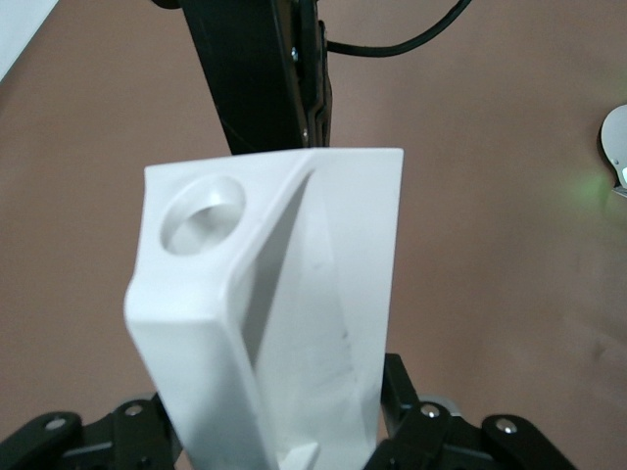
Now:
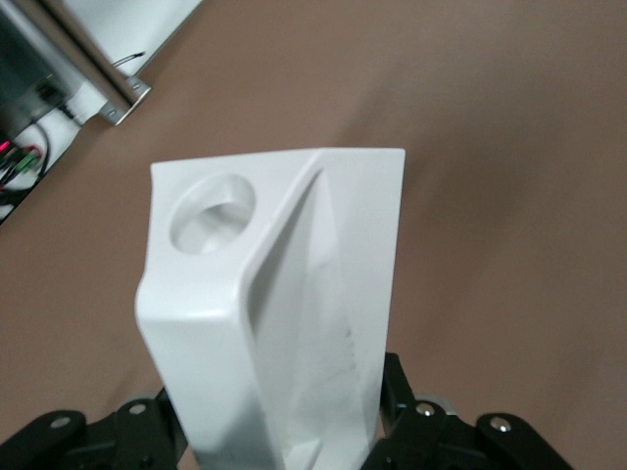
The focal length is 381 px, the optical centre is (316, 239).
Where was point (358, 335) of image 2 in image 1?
moved
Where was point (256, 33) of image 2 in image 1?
[88, 75]
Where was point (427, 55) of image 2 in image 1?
hidden
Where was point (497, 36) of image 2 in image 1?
[337, 40]
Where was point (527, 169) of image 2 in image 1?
hidden
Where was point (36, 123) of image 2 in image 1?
out of view
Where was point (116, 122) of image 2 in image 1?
out of view
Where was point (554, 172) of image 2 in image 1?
[414, 164]
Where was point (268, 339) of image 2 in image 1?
moved
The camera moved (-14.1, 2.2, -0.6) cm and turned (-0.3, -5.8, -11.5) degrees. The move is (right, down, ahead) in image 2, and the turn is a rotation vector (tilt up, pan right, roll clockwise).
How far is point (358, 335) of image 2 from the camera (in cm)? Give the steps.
Same point in image 1: it moved, so can't triangulate
Depth by eye: about 13.1 cm
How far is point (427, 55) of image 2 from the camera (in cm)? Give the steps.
Same point in image 1: hidden, so can't triangulate
Depth by eye: about 63.8 cm
